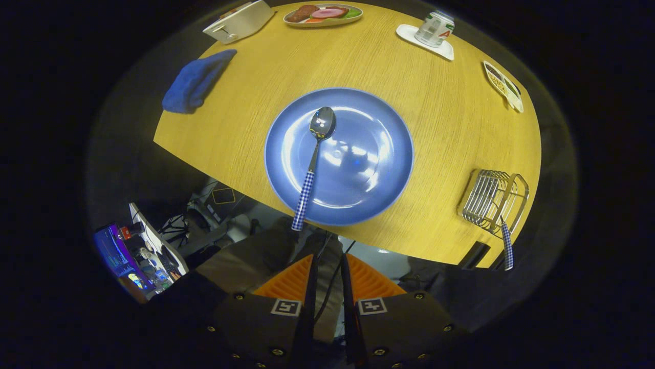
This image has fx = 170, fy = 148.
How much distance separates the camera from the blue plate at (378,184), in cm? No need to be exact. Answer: About 23 cm.
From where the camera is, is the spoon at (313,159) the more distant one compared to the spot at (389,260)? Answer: No
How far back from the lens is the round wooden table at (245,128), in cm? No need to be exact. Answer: The round wooden table at (245,128) sits about 25 cm away.
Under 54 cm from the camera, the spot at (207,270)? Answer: Yes
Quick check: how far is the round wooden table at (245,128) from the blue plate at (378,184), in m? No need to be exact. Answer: They're about 0.25 m apart.
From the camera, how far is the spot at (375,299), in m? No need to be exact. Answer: The spot at (375,299) sits about 0.07 m away.
